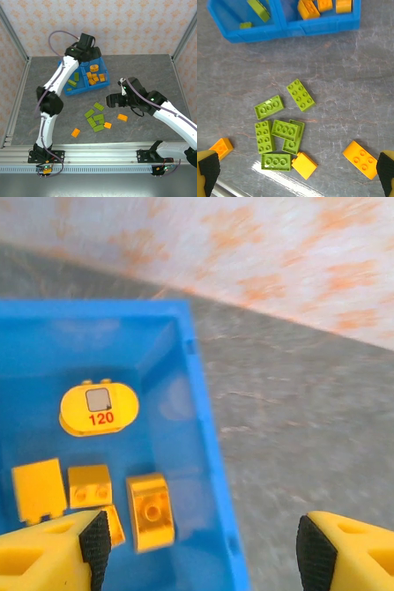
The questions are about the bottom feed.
**Could you check which is nearer to the camera, the blue bin located at (x=212, y=477) or the spot at (x=50, y=298)?**
the blue bin located at (x=212, y=477)

**Could you check which is nearer to the camera, the spot at (x=268, y=459) or the spot at (x=170, y=571)?**
the spot at (x=170, y=571)

**Could you check which is nearer to the camera, the spot at (x=346, y=354) or the spot at (x=193, y=209)?**
the spot at (x=193, y=209)

**Could you check which is nearer to the camera, the spot at (x=62, y=201) or the spot at (x=264, y=493)?**
the spot at (x=62, y=201)

